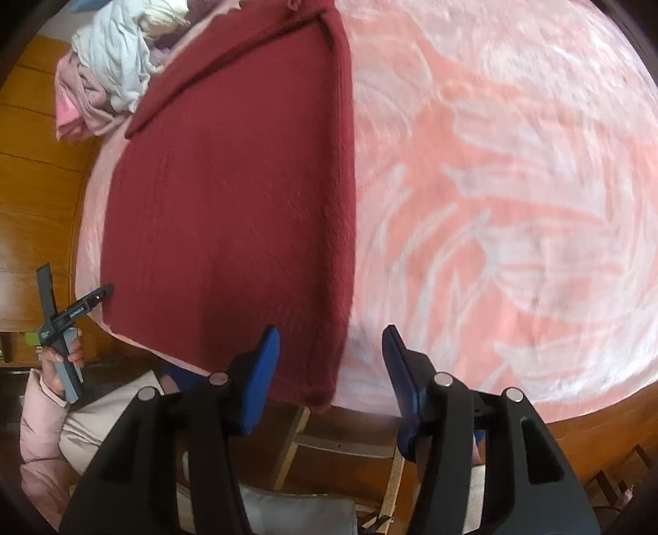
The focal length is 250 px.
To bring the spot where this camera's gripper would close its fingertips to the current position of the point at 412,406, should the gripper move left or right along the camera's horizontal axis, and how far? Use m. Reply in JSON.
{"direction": "right", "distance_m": 0.026}

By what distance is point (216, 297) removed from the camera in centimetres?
19.3

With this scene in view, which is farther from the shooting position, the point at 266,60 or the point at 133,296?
the point at 133,296

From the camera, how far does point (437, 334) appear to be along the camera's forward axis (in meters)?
0.130

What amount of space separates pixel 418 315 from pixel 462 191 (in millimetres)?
78

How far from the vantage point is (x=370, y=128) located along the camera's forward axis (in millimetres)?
156

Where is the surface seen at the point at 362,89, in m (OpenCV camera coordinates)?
(0.026, -0.141, 0.158)

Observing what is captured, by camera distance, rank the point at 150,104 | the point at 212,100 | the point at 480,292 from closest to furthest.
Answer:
the point at 480,292
the point at 212,100
the point at 150,104

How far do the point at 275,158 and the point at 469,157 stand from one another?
141 mm

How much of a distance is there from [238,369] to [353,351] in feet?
0.265

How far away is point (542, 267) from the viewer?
0.347ft

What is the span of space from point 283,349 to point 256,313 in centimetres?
3.3

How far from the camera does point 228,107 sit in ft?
0.706

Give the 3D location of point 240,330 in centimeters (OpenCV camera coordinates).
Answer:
(-6.8, 4.5, 17.9)

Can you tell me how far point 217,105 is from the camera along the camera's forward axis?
22.5 cm

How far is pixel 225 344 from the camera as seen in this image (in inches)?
7.35

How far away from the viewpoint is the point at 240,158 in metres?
0.198

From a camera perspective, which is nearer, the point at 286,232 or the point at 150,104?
the point at 286,232

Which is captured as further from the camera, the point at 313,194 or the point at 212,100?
the point at 212,100

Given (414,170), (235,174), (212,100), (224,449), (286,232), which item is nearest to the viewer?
(224,449)

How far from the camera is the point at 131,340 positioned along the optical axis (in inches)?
11.63

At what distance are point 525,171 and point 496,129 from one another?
34mm

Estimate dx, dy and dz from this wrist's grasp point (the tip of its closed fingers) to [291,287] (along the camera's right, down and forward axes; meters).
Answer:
(-0.025, -0.026, 0.031)

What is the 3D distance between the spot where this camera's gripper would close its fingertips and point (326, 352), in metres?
0.022

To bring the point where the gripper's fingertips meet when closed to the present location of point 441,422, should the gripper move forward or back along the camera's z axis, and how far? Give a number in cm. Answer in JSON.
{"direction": "back", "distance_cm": 7.0}

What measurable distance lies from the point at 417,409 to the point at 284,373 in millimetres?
111

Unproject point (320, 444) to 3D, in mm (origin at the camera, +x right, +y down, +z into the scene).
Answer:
(-26, 457, 551)
